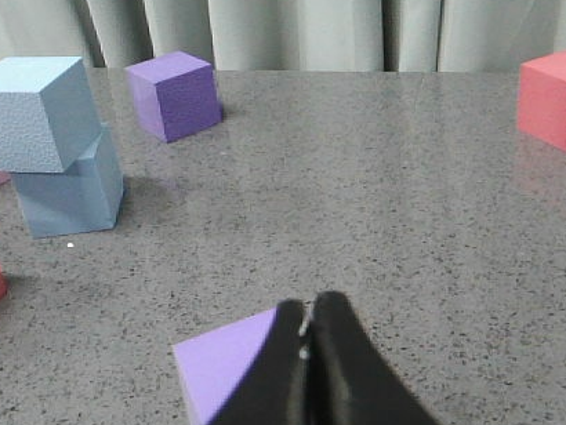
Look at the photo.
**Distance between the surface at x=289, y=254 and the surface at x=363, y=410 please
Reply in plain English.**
They're about 380 mm apart.

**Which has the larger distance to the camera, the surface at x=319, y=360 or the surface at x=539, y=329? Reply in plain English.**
The surface at x=539, y=329 is the more distant one.

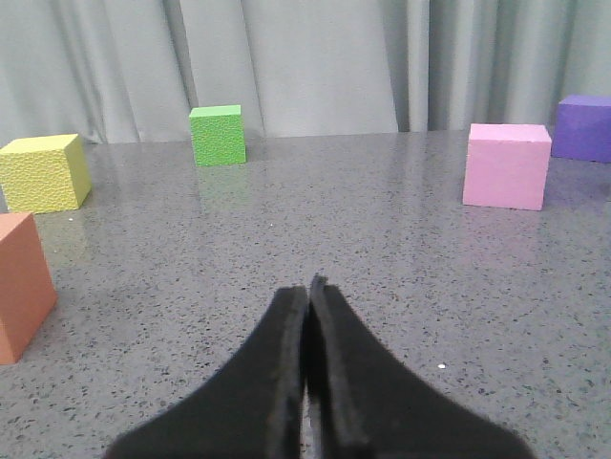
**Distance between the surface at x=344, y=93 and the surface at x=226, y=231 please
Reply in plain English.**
They're about 356 mm apart.

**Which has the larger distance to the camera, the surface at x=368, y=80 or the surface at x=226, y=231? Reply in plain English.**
The surface at x=368, y=80 is the more distant one.

